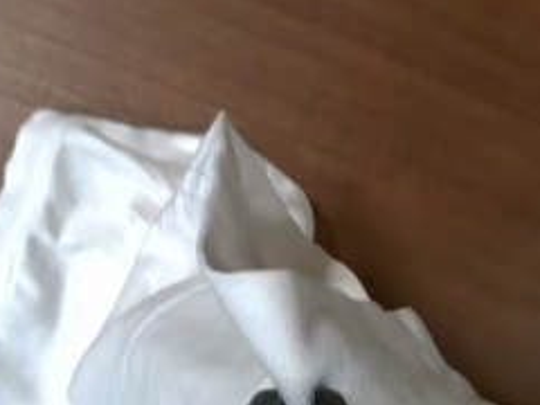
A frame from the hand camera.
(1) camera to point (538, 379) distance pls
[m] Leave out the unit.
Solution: 0.297
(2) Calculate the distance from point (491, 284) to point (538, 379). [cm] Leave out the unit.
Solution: 4.3
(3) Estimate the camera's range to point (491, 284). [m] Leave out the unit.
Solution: 0.297
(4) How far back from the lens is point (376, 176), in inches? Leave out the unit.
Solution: 11.6
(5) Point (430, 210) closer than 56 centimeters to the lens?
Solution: yep
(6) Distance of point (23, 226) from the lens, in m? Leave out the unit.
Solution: 0.276
